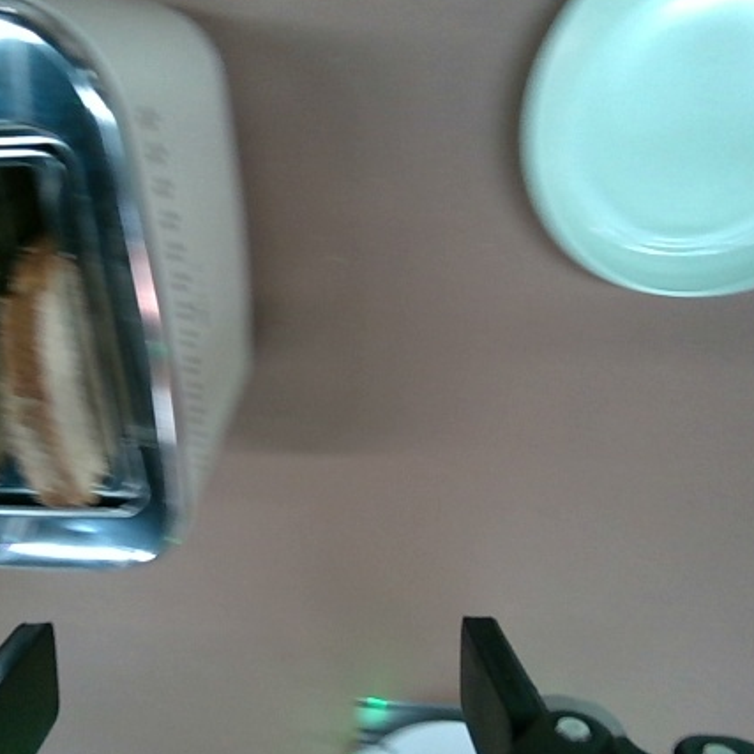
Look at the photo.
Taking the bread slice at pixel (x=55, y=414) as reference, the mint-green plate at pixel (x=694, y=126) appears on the right side in the photo.
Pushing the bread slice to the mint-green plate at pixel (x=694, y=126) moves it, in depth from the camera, farther
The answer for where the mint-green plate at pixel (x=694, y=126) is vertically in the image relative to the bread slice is up.
